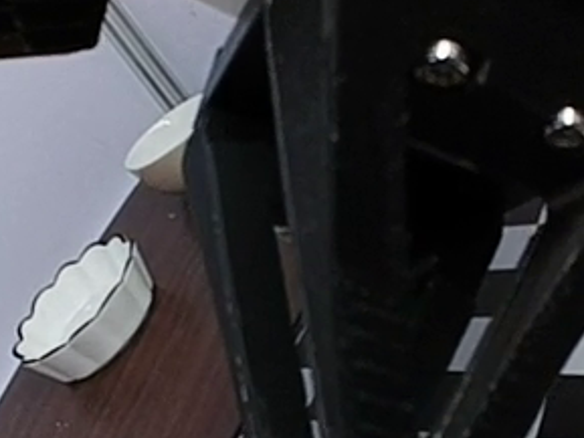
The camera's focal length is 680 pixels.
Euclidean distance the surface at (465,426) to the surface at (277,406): 4 cm.
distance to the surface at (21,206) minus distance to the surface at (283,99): 63 cm.
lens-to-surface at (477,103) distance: 9 cm.
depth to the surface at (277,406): 11 cm.
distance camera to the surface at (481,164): 10 cm.
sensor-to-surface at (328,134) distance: 8 cm.
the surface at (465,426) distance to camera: 8 cm.
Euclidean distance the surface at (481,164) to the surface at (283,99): 3 cm.
